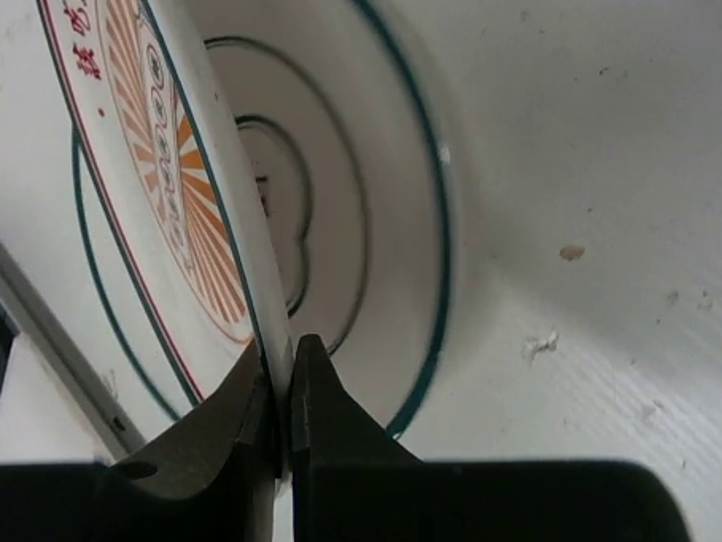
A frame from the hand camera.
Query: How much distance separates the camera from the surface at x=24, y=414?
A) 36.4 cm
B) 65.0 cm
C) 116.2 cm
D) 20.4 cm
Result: A) 36.4 cm
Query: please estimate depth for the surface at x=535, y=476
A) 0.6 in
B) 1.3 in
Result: B) 1.3 in
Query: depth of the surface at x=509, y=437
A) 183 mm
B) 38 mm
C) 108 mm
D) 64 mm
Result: A) 183 mm
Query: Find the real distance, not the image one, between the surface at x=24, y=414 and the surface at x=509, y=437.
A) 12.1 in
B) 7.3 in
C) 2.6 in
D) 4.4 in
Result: A) 12.1 in
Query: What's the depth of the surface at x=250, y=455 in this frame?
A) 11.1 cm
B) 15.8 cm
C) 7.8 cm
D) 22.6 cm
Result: C) 7.8 cm
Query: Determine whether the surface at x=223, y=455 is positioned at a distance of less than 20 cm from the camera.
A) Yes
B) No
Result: A) Yes
